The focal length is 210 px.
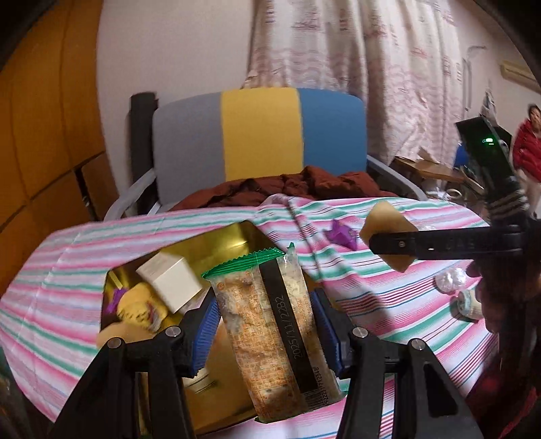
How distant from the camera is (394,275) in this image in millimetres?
315

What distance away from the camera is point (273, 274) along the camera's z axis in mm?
106

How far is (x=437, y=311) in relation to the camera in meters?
0.237

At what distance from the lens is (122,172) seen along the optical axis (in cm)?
117.9

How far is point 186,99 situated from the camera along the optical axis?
84.0cm

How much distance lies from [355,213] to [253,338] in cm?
46.6

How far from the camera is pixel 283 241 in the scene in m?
0.395

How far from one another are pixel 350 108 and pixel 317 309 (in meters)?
1.144

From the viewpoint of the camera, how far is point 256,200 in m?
0.706

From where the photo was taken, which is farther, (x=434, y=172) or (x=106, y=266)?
(x=434, y=172)

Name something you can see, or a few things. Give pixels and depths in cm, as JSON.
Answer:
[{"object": "gold tray", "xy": [237, 236], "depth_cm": 37.4}]

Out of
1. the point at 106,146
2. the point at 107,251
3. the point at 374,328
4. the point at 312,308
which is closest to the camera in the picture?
the point at 312,308

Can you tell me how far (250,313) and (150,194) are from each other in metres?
1.159

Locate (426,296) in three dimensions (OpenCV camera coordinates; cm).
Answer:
(27.6, 10.4, 26.7)

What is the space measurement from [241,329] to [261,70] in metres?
1.264

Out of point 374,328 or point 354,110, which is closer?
point 374,328

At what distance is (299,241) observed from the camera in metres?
0.393

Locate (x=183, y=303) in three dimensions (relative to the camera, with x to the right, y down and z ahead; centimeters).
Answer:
(-10.6, 8.7, 24.4)
